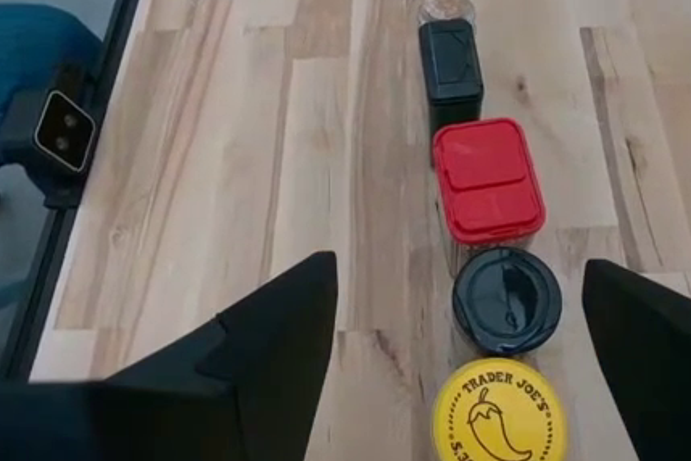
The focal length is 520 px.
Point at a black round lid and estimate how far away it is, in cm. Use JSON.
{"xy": [506, 297], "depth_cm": 21.1}
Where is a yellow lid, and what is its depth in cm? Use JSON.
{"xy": [500, 419], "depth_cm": 18.7}
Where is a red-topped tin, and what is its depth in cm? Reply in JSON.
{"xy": [493, 203], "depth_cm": 25.4}
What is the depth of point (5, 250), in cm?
115.6
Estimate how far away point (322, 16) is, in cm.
42.4
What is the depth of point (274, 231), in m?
0.343
